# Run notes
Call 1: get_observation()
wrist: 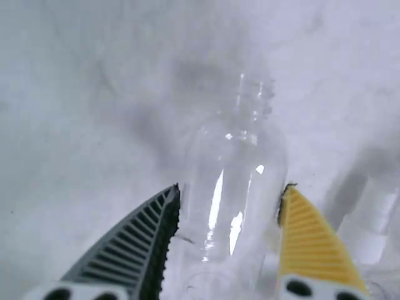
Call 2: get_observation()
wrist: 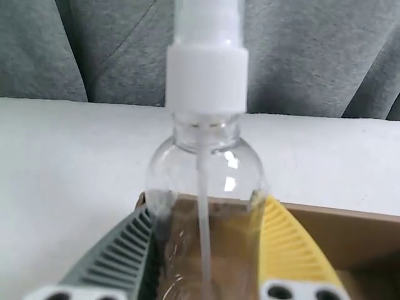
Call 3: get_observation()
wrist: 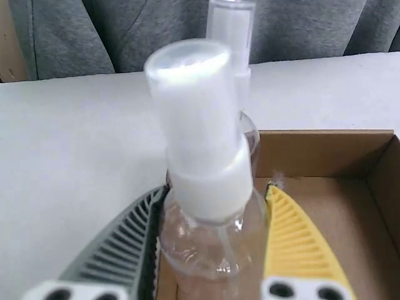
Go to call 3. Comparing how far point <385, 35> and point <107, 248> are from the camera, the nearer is point <107, 248>.
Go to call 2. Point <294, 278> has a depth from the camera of 3.2 inches.
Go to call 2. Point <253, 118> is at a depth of 13.0 inches.
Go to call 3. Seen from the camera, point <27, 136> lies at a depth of 12.6 inches.
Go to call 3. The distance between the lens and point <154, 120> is 12.9 inches.
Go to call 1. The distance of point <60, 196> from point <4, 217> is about 1.3 inches.
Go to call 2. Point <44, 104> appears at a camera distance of 12.3 inches.
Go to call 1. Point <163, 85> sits 5.0 inches from the camera.
